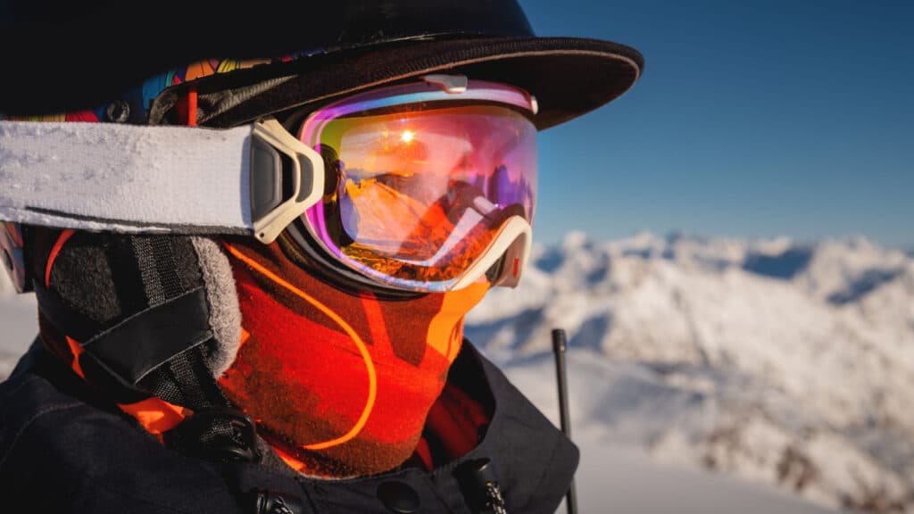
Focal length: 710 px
Q: From where this photo was taken, how far away is the helmet brim, in inches? Digits only.
A: 12.9
Q: From where this photo was taken, how far away is the orange mirrored goggle lens, in inches? Digits only.
A: 14.7
Q: From where this photo was taken, how far away is the orange neck gaiter, in inches? Digits only.
A: 14.5
Q: From where this photo was taken, how far away is pixel (360, 120), in inches? Digits only.
A: 14.0
